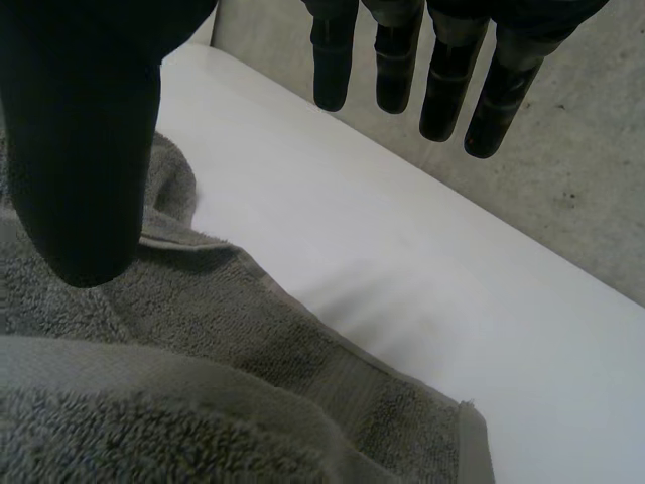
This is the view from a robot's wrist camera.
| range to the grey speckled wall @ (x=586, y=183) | 20.3 in |
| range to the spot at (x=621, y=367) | 14.4 in |
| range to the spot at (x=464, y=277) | 15.9 in |
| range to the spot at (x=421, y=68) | 24.3 in |
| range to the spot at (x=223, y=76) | 28.7 in |
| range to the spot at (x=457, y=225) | 20.1 in |
